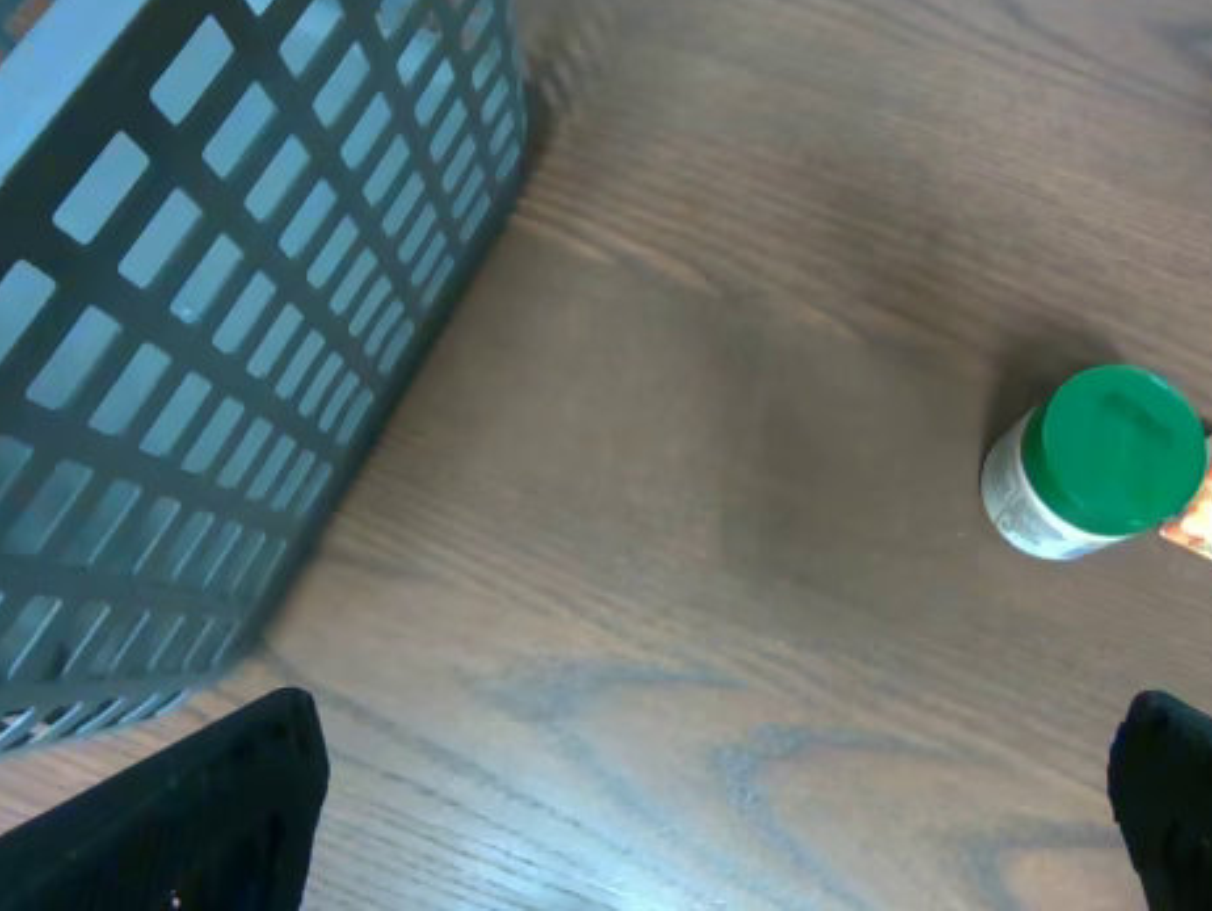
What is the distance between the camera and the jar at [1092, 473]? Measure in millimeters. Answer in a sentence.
The camera is separated from the jar at [1092, 473] by 330 mm.
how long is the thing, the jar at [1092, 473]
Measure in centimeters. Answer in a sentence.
Judging from the image, the jar at [1092, 473] is about 9.6 cm long.
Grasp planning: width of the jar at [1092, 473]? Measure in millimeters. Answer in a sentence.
The estimated width of the jar at [1092, 473] is 61 mm.
